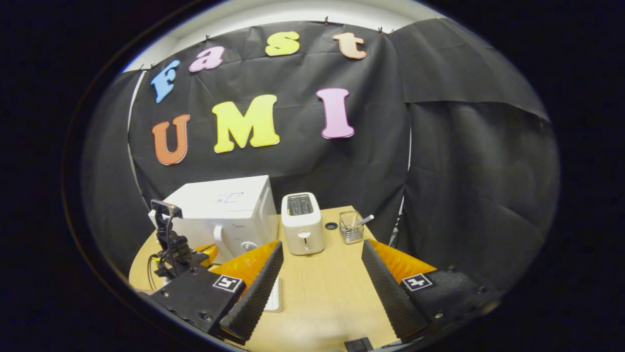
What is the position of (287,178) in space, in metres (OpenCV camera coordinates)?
(-0.130, 0.012, 0.830)

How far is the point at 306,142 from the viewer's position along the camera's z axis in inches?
31.48

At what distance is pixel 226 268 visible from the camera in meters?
0.081

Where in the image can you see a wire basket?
(351, 227)

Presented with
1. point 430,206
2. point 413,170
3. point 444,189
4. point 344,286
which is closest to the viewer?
point 344,286

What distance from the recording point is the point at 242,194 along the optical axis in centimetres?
45.5

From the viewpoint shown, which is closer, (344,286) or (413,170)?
(344,286)

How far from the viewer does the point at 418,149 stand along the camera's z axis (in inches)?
29.53

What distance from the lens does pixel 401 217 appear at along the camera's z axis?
0.984m

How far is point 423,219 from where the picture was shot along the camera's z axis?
74.5 centimetres

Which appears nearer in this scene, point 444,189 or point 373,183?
point 444,189

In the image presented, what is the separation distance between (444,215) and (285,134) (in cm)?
94.7

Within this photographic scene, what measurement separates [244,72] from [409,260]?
1029 mm

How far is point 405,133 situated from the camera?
0.809 meters

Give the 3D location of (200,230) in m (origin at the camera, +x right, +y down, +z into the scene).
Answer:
(-0.308, 0.164, 0.335)

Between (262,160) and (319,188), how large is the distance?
34.9 cm

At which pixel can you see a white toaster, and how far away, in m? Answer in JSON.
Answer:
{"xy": [302, 223], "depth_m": 0.444}

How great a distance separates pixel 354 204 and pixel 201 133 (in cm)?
99.4

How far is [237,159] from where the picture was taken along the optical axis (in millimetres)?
783
